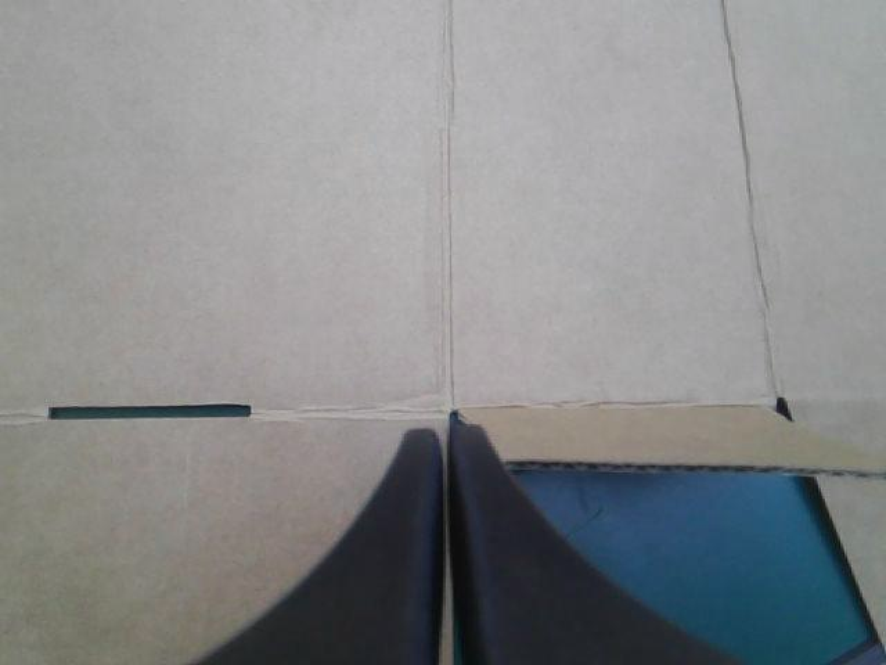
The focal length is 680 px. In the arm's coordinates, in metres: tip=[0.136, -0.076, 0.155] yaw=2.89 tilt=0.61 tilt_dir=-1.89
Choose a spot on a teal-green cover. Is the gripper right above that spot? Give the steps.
Teal-green cover: at (692, 554)
Where the gripper would land: (428, 476)
Gap right in the image ≈ 0.079 m
Gap up in the image ≈ -0.024 m
Image right, in the arm's axes = (cos(yaw), sin(yaw)) = (cos(2.89), sin(2.89)) = (-0.969, 0.249)
Image up, in the arm's axes = (-sin(yaw), cos(yaw)) = (-0.249, -0.969)
Move = gap right × image right + gap up × image up = 0.079 × (-0.969, 0.249) + (-0.024) × (-0.249, -0.969) = (-0.071, 0.043) m
New position = tip + move = (0.136, -0.076) + (-0.071, 0.043) = (0.065, -0.033) m
Length of the move = √((-0.071)² + 0.043²) = 0.083 m
Lined up (within 0.02 m)? 0.083 ≥ 0.02, so no
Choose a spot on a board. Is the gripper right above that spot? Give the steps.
Board: at (276, 207)
Where the gripper would land: (428, 476)
Gap right in the image ≈ -0.052 m
Gap up in the image ≈ 0.093 m
Image right, in the arm's axes = (cos(yaw), sin(yaw)) = (cos(2.89), sin(2.89)) = (-0.969, 0.249)
Image up, in the arm's axes = (-sin(yaw), cos(yaw)) = (-0.249, -0.969)
Move = gap right × image right + gap up × image up = -0.052 × (-0.969, 0.249) + 0.093 × (-0.249, -0.969) = (0.027, -0.103) m
New position = tip + move = (0.136, -0.076) + (0.027, -0.103) = (0.163, -0.179) m
Length of the move = √(0.027² + (-0.103)²) = 0.106 m
Lined up (within 0.02 m)? 0.106 ≥ 0.02, so no
